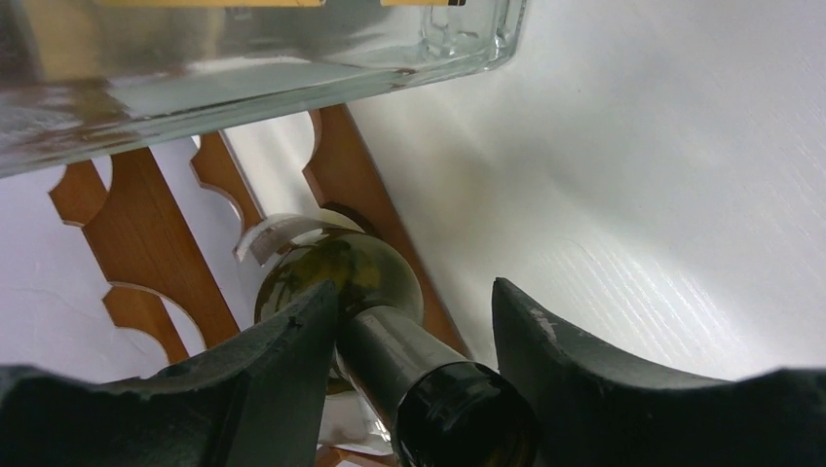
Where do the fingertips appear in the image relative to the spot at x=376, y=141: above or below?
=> below
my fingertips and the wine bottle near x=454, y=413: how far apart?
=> 7.0 cm
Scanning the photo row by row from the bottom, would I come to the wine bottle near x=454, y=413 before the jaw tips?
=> yes
